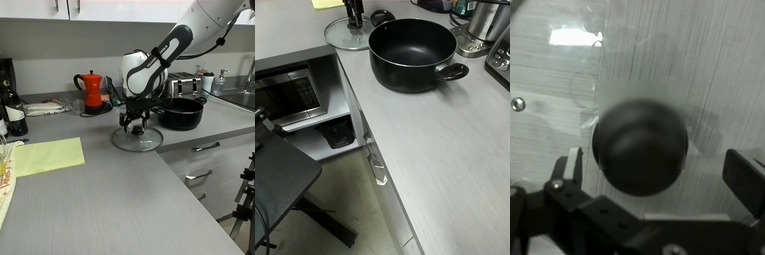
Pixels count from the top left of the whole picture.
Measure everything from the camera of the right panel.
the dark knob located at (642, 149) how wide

Best guess: 6.2 centimeters.

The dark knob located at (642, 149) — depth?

About 15.4 centimeters.

